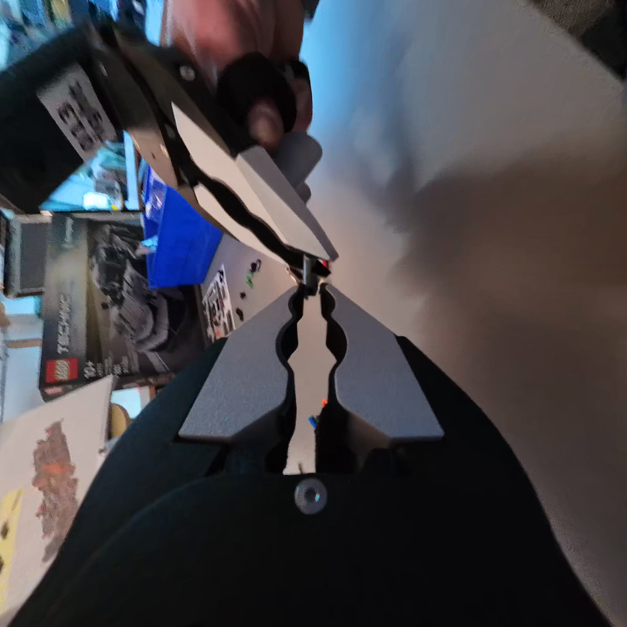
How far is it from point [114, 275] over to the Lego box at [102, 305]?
about 7.4 centimetres

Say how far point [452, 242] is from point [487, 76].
about 8.9 centimetres

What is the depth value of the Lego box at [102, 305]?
about 52.0 centimetres

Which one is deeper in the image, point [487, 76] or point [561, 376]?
point [487, 76]

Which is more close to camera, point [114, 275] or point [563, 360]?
point [563, 360]

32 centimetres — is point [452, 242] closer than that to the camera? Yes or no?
yes

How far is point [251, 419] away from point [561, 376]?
about 14.3 centimetres

